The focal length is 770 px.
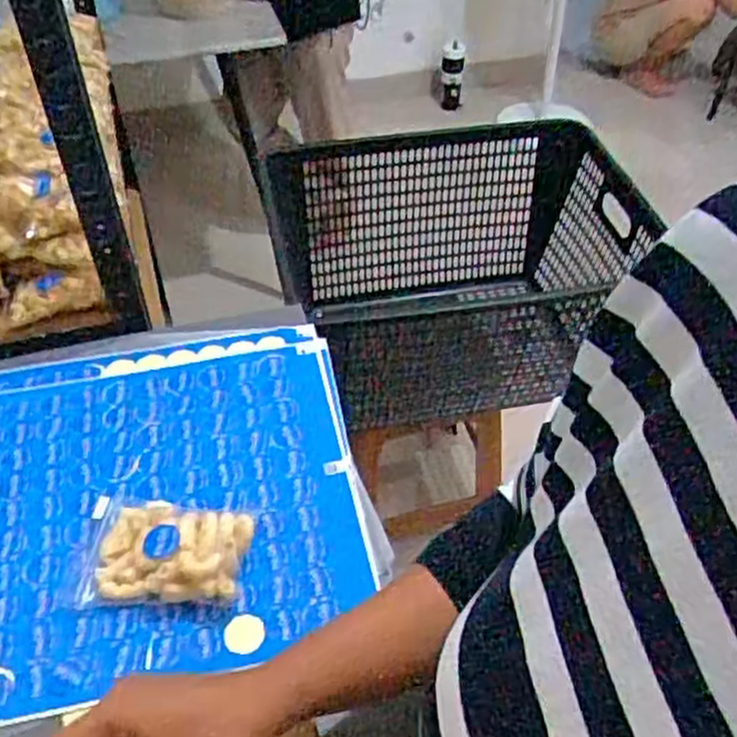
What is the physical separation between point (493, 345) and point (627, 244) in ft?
0.891

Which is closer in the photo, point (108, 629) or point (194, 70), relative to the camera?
point (108, 629)

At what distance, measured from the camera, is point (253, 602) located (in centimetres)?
57.8

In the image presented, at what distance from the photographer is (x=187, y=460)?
2.210 ft

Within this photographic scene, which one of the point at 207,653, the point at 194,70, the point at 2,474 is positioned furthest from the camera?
the point at 194,70

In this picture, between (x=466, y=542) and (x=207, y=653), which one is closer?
(x=466, y=542)

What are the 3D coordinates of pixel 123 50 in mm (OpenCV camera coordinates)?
(-471, -611, 1486)

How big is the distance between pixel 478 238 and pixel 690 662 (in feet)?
3.784

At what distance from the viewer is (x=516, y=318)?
99.2 centimetres

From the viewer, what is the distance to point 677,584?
0.806ft

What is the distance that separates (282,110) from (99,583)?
5.297 ft

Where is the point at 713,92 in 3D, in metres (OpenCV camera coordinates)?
(1.035, -0.828, 2.319)

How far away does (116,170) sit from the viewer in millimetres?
1033

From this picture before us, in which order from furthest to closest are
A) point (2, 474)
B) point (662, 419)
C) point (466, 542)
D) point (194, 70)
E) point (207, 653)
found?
point (194, 70) → point (2, 474) → point (207, 653) → point (466, 542) → point (662, 419)

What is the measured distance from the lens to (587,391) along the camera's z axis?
0.310m

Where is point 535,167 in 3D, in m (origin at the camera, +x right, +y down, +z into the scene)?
(0.273, -0.329, 1.265)

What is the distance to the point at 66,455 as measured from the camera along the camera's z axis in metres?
0.678

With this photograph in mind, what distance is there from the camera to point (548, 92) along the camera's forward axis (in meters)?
2.320

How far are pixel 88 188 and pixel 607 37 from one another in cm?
208.7

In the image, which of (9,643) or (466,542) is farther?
(9,643)

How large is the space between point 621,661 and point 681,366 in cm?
10.2

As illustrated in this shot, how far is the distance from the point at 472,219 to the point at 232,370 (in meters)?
0.704

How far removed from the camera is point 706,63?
7.778 ft
